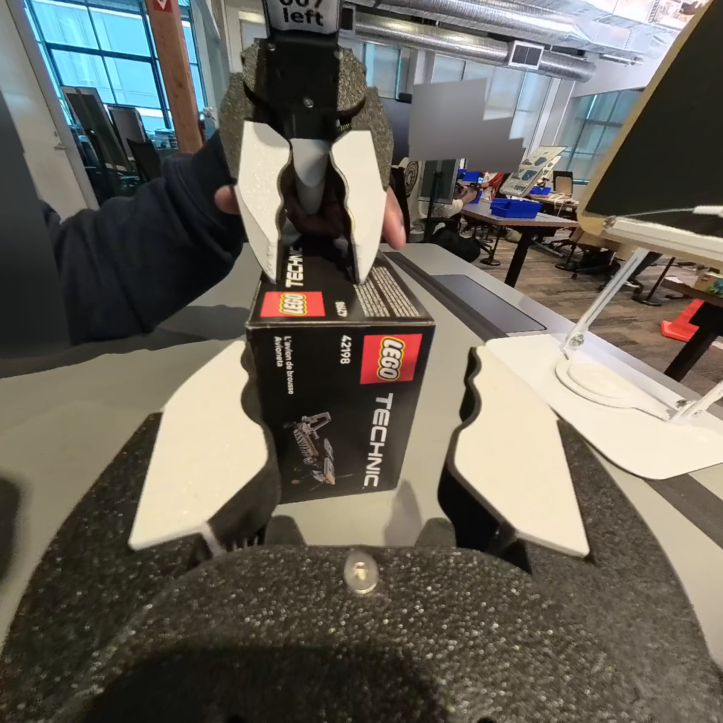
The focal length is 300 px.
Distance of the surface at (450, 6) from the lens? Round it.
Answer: 13 feet
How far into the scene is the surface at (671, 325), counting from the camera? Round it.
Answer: 8 feet
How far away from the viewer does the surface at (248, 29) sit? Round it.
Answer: 16 feet
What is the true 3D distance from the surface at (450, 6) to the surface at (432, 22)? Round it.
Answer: 4 feet
